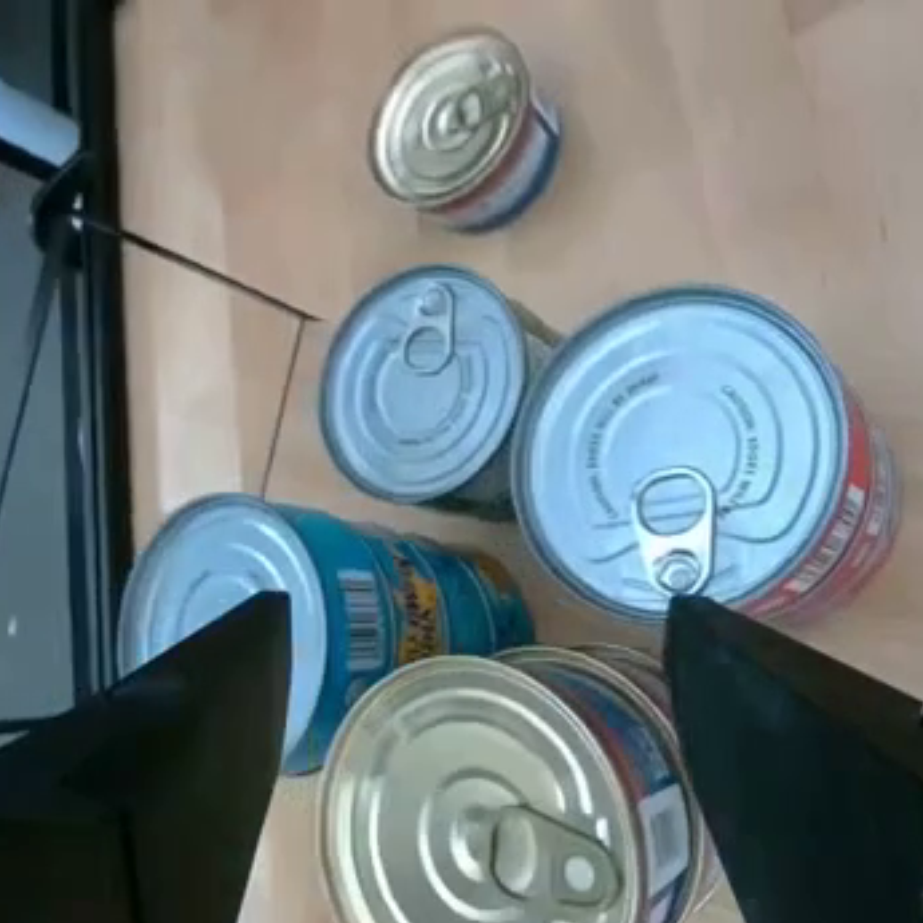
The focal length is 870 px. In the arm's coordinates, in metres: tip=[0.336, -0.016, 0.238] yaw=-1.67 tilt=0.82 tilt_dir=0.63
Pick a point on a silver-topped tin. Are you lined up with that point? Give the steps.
Silver-topped tin: pixel (506, 809)
Spot straight below the gripper: (844, 674)
Gap right in the image ≈ -0.043 m
Gap up in the image ≈ -0.031 m
Image right, in the arm's axes = (cos(yaw), sin(yaw)) = (cos(-1.67), sin(-1.67)) = (-0.099, -0.995)
Image up, in the arm's axes = (-sin(yaw), cos(yaw)) = (0.995, -0.099)
Move = gap right × image right + gap up × image up = -0.043 × (-0.099, -0.995) + (-0.031) × (0.995, -0.099) = (-0.027, 0.046) m
Target = tip + move = (0.336, -0.016) + (-0.027, 0.046) = (0.309, 0.030) m
Length of the move = √((-0.027)² + 0.046²) = 0.053 m
Lined up (within 0.02 m)? 0.053 ≥ 0.02, so no
